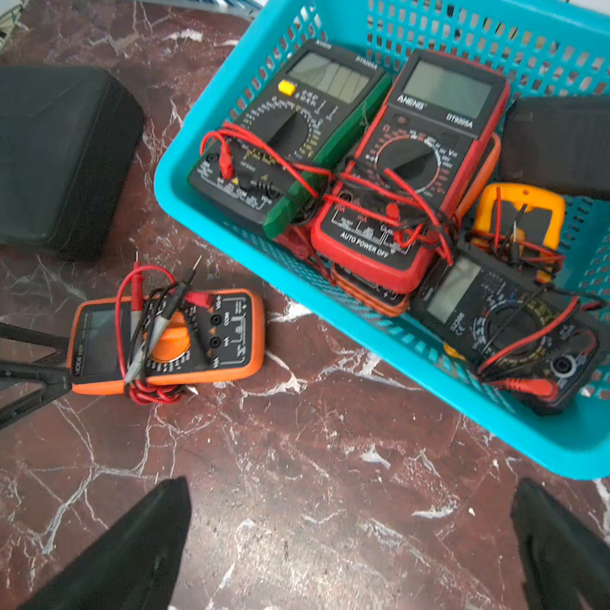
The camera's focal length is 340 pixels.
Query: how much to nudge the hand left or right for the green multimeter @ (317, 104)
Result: About 2 centimeters to the left, I think.
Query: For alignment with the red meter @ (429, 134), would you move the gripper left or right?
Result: Hmm, right.
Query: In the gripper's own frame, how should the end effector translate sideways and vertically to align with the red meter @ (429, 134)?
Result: Shift 6 centimeters to the right and 8 centimeters up.
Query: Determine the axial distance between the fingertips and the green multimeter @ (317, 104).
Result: Something like 24 centimeters.
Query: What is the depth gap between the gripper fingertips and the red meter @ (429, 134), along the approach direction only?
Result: Around 22 centimeters to go.
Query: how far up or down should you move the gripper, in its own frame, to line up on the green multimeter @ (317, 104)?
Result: Move the gripper 10 centimeters up.
